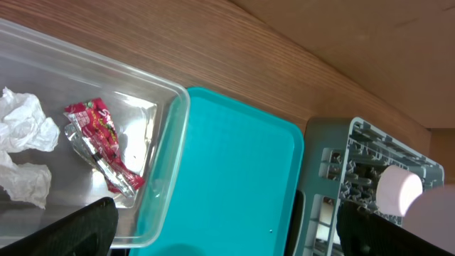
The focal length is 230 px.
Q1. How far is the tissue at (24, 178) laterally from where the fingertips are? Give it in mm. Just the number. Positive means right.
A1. -234

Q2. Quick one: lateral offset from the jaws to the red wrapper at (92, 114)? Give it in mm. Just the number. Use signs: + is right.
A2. -171

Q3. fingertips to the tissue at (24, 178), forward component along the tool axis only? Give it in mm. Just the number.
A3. 140

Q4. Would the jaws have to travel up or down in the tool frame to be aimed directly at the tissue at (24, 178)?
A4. down

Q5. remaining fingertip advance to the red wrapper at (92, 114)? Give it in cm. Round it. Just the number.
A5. 20

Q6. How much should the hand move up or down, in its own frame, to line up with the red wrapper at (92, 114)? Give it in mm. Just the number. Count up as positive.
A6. -40

